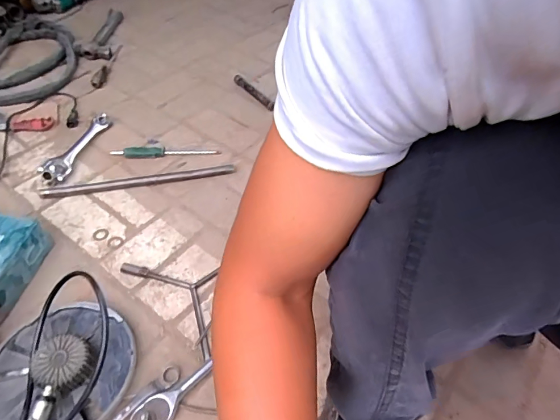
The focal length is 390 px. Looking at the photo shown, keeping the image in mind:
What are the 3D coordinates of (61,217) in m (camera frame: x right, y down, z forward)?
(-0.438, 0.014, 0.774)

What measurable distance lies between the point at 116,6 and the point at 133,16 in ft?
0.409

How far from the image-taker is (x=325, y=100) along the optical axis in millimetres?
182

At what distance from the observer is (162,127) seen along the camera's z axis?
98.4 cm

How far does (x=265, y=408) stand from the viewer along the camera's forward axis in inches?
10.26

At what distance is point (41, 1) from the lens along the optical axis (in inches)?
55.44

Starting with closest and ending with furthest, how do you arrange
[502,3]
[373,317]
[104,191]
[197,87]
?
[502,3]
[373,317]
[104,191]
[197,87]

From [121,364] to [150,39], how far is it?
1.186 m

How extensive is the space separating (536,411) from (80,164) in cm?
95.7

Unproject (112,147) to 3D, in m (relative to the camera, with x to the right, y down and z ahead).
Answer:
(-0.395, -0.148, 0.913)

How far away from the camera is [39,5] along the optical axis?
1.406 m

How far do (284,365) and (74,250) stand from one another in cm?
59.4

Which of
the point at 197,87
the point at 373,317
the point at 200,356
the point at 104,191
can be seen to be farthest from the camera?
the point at 197,87

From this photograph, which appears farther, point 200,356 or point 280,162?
point 200,356

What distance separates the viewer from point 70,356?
0.517m

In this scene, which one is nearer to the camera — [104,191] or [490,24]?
[490,24]

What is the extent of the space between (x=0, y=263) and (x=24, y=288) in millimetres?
65

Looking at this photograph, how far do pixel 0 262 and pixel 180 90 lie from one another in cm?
67.7

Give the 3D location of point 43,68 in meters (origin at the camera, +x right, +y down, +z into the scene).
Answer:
(-0.688, -0.411, 1.125)

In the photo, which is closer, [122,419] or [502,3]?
[502,3]

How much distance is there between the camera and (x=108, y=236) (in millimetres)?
748

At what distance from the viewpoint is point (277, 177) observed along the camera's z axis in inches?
9.62

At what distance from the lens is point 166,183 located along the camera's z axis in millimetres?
844
